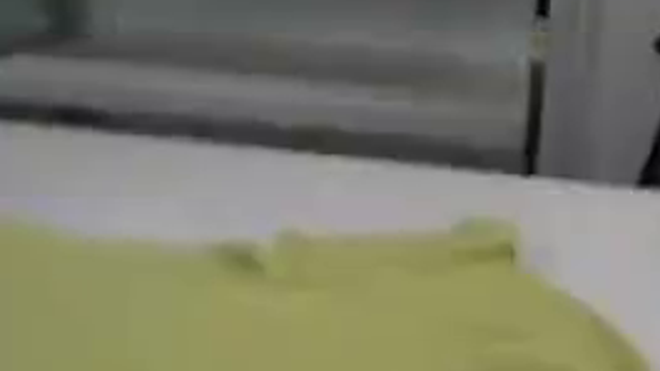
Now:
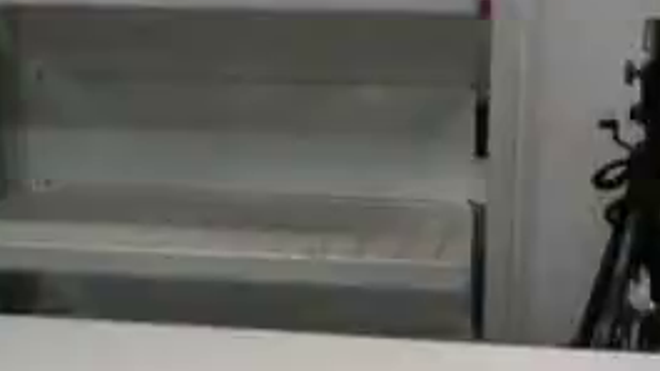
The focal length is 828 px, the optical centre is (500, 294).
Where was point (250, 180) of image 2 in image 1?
[310, 32]
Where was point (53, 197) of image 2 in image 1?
[116, 39]
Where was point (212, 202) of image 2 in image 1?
[273, 52]
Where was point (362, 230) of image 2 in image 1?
[419, 84]
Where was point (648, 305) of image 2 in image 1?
out of view
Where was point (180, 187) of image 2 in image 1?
[241, 37]
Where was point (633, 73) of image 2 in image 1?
out of view
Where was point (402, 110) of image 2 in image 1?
out of view
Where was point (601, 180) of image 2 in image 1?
out of view
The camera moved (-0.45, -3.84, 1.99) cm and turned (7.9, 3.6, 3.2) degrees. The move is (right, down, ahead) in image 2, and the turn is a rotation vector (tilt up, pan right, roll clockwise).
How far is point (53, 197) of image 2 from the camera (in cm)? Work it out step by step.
Match in image 1: (116, 39)
Lens distortion: small
With the camera's turn undone = (116, 39) rotated by (-7.9, -3.6, -3.2) degrees = (53, 177)
Parallax in y = 177 − 197 = -20 px
Pixels from centre = 177 − 294 = -117 px
Depth = (focal length × move down − pixels from centre × move ahead) ÷ parallax = (828 × (-3.84) − (-117) × 1.99) ÷ (-20) = (-3179.52 − (-232.83)) ÷ (-20) = -2946.69 ÷ (-20) = 147.3 cm
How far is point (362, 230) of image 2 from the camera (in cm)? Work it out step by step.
Match in image 1: (419, 84)
Lens distortion: small
With the camera's turn undone = (419, 84) rotated by (-7.9, -3.6, -3.2) degrees = (360, 207)
Parallax in y = 207 − 230 = -23 px
Pixels from centre = 207 − 294 = -87 px
Depth = (focal length × move down − pixels from centre × move ahead) ÷ parallax = (828 × (-3.84) − (-87) × 1.99) ÷ (-23) = (-3179.52 − (-173.13)) ÷ (-23) = -3006.39 ÷ (-23) = 130.7 cm
